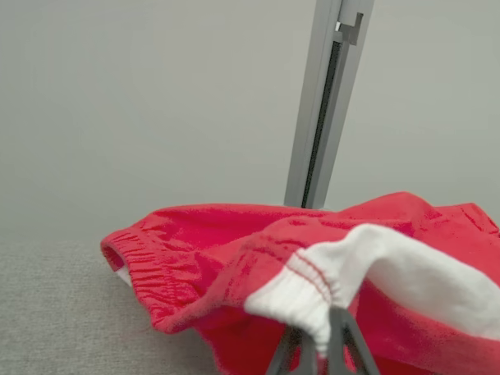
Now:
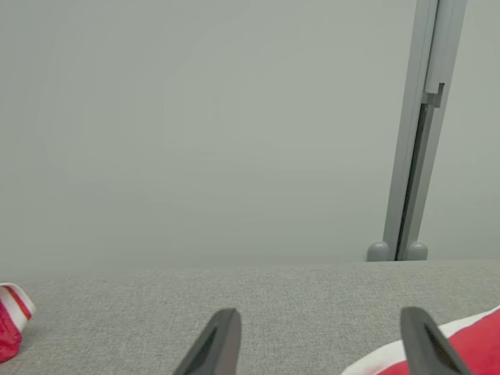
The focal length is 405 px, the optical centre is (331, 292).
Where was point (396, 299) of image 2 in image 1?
hidden
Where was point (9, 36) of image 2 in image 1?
out of view
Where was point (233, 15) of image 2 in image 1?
out of view
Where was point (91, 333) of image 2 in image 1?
out of view
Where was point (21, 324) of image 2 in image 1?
out of view
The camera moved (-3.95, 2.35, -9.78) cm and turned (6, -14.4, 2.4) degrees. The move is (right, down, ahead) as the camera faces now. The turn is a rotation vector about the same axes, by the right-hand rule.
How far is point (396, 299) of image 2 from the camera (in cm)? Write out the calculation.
Match in image 1: hidden, so can't triangulate
Depth ≈ 33.1 cm
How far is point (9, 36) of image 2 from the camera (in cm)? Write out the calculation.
Match in image 1: out of view, so can't triangulate
Depth ≈ 49.2 cm
